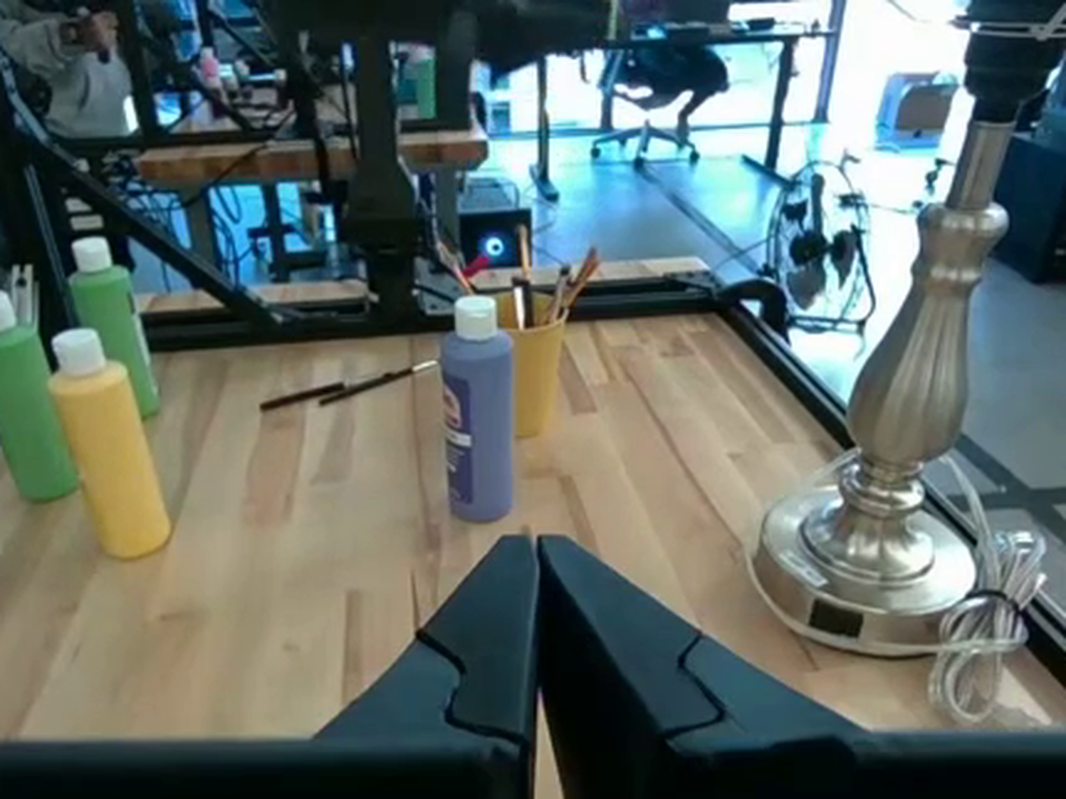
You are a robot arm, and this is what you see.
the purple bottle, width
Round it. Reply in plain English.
It's about 0.05 meters across.

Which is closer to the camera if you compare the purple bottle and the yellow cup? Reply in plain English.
Looks like the purple bottle.

